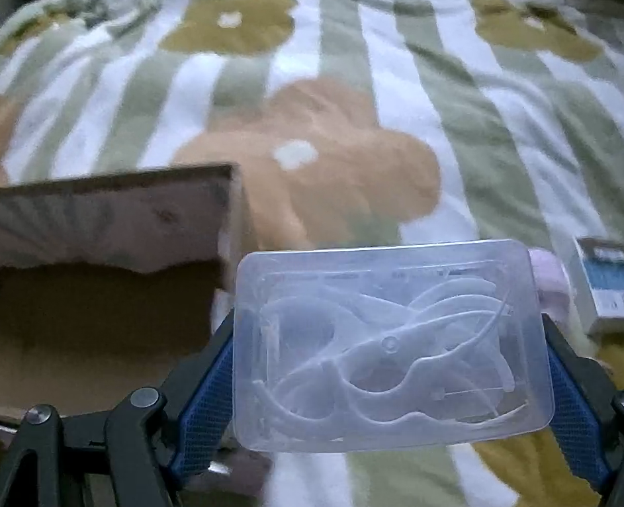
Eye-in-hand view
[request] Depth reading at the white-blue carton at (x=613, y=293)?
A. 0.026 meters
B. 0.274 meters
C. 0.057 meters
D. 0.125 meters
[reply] B.
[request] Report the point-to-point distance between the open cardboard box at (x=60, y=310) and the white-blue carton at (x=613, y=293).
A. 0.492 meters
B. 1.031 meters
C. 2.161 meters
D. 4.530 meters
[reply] A.
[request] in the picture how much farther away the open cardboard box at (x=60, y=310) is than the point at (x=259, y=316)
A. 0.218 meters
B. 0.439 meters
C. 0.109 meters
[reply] A.
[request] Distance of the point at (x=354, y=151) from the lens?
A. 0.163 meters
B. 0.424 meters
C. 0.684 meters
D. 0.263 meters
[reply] B.
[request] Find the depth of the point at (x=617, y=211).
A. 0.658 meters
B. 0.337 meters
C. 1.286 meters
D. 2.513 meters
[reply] B.
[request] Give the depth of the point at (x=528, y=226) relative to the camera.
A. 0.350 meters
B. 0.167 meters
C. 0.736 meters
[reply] A.
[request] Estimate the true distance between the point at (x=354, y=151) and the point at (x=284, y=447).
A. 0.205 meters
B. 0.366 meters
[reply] B.
